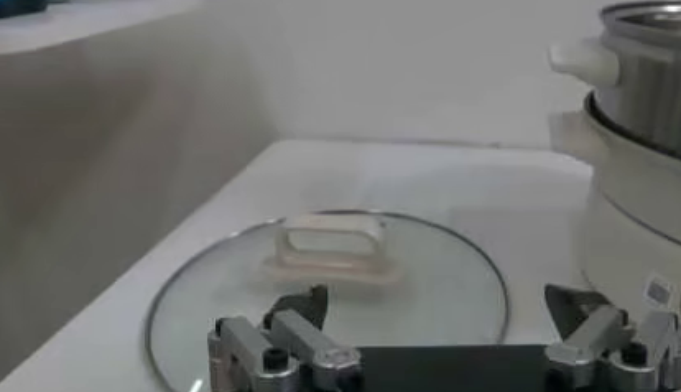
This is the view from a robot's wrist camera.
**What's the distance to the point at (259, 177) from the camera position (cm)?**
It's roughly 69.3 centimetres from the lens.

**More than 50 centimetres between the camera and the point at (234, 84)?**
Yep.

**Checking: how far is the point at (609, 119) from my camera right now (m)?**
0.361 metres or so.

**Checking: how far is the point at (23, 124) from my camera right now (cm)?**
I'd estimate 90.9 centimetres.

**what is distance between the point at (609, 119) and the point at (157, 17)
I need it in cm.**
Around 46.3 centimetres, point to point.

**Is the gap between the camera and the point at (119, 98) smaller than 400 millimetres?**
Nope.

